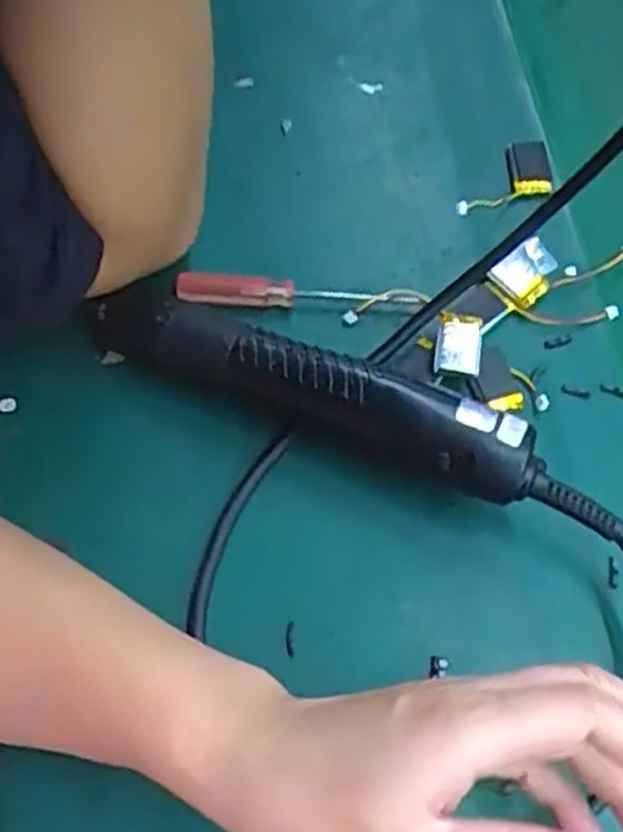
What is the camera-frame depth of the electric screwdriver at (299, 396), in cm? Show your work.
Edge pixels: (89, 304), (541, 473)
Physical size across the line of sight ≈ 21.4 cm
Apparent size = √((541 − 89)² + (473 − 304)²) = 483 px
Focal length ≈ 860 px
Depth = focal length × physical size / apparent size = 860 × 21.4 / 483 = 38.1 cm
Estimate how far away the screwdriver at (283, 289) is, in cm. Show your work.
Edge pixels: (174, 283), (369, 298)
Physical size across the line of sight ≈ 9.6 cm
Apparent size = √((369 − 174)² + (298 − 283)²) = 196 px
Depth = focal length × physical size / apparent size = 860 × 9.6 / 196 = 42.1 cm
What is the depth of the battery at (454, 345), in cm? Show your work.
Edge pixels: (456, 315), (456, 374)
Physical size across the line of sight ≈ 2.8 cm
Apparent size = 374 − 315 = 59 px
Depth = focal length × physical size / apparent size = 860 × 2.8 / 59 = 40.8 cm
